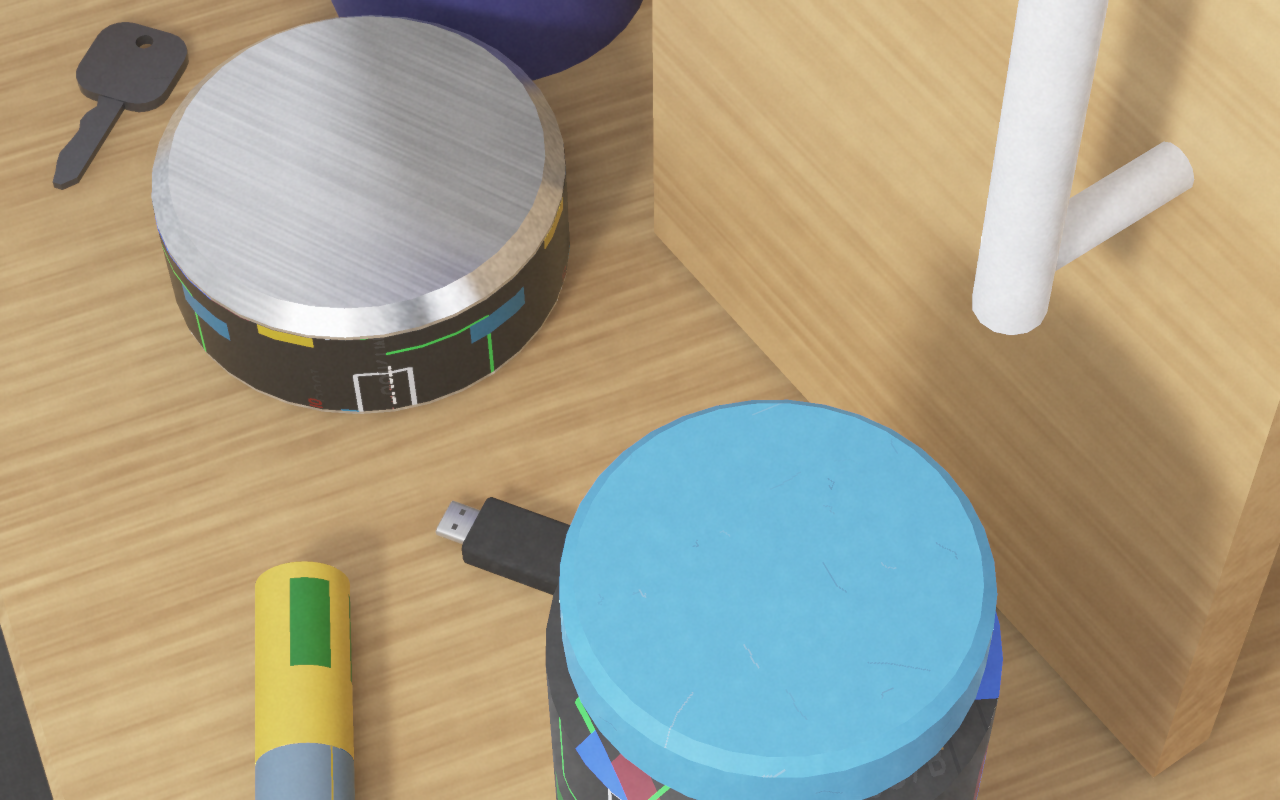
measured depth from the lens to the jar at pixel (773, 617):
361 mm
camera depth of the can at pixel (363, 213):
537 mm
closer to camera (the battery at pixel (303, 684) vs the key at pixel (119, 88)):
the battery
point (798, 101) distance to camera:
483 mm
